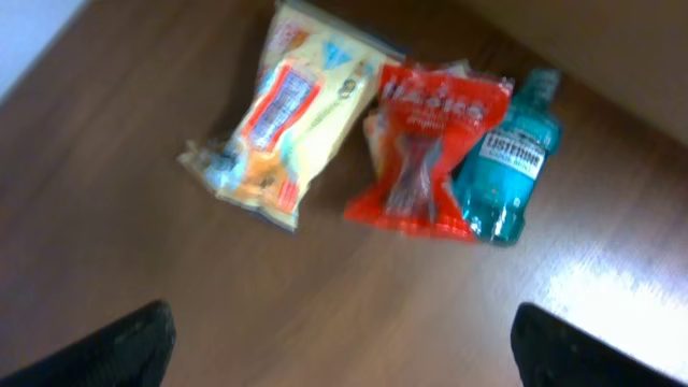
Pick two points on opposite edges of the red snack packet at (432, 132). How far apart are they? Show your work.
Actual size ≈ 14.1 cm
Opposite edges: (407, 233), (448, 74)
Size in pixels = √((448 - 407)² + (233 - 74)²) = 164 px
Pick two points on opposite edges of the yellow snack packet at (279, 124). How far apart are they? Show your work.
Actual size ≈ 21.5 cm
Opposite edges: (231, 202), (342, 23)
Size in pixels = √((342 - 231)² + (202 - 23)²) = 211 px
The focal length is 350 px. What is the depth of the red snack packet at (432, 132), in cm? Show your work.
Distance = focal length · actual size / size in pixels = 350 · 14.1 / 164 = 30.1 cm
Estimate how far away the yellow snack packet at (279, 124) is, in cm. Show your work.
Distance = focal length · actual size / size in pixels = 350 · 21.5 / 211 = 35.7 cm
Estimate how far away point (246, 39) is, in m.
0.387
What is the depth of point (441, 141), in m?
0.297
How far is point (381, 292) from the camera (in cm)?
34.3
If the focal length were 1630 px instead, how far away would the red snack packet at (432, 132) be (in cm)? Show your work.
Distance = focal length · actual size / size in pixels = 1630 · 14.1 / 164 = 140.1 cm
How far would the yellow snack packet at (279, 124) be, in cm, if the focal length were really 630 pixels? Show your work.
Distance = focal length · actual size / size in pixels = 630 · 21.5 / 211 = 64.2 cm
